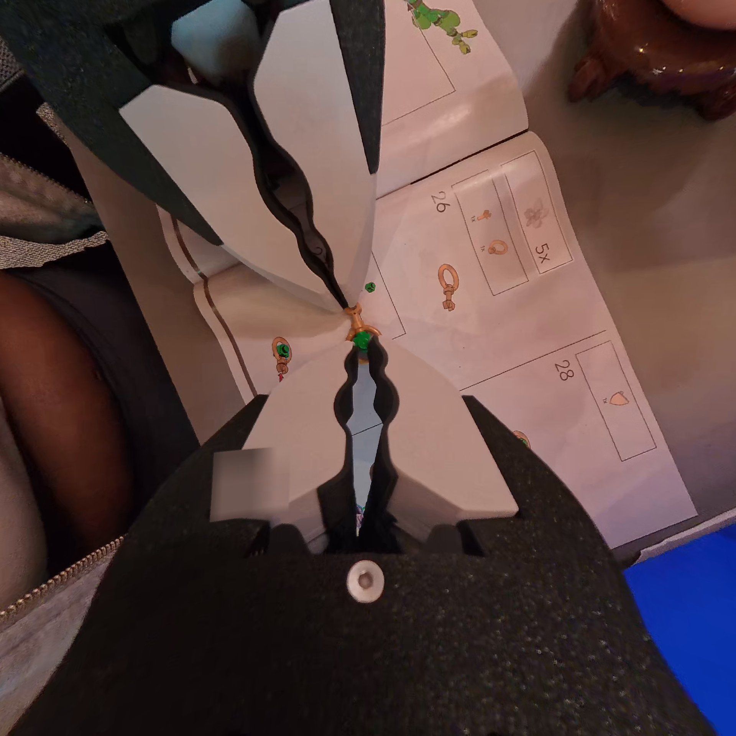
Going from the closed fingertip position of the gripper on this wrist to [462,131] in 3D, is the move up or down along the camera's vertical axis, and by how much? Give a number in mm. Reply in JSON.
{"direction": "up", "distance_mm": 102}

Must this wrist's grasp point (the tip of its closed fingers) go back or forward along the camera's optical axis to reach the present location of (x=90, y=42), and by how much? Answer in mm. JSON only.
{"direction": "back", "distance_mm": 69}

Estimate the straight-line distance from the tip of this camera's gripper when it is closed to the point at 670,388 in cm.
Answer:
14.4

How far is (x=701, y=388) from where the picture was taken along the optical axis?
14.3cm

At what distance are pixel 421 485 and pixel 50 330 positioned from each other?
22.1 cm

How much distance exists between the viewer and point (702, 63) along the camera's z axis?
0.12 metres

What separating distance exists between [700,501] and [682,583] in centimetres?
4.7

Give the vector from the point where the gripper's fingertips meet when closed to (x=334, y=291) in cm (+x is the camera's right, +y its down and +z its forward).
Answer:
(-1.3, -2.3, -0.9)

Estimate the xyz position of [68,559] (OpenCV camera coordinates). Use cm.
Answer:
(-14.5, 9.3, 15.0)

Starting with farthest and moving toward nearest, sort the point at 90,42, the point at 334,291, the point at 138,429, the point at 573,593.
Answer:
the point at 138,429 → the point at 334,291 → the point at 90,42 → the point at 573,593

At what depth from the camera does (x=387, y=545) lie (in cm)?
14.9

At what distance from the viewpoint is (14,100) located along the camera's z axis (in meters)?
0.22

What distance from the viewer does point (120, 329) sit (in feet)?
0.67

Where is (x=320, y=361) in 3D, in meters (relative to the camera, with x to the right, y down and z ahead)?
(-0.017, -0.002, 0.109)

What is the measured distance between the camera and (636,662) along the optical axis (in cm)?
4.5

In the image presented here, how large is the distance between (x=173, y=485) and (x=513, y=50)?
22.2cm

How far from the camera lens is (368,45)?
83 mm

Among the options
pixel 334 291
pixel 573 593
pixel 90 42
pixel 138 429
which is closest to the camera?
pixel 573 593

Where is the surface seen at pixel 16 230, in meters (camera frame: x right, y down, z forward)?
(-0.230, -0.090, 0.202)

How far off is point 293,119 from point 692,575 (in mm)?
215

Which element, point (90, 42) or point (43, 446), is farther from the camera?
point (43, 446)

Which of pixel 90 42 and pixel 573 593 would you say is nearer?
pixel 573 593

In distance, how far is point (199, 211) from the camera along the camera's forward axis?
0.10 metres

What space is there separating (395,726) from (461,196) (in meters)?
0.17

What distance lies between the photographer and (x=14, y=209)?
0.19 m

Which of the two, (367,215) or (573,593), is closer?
(573,593)

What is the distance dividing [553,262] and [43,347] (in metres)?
0.27
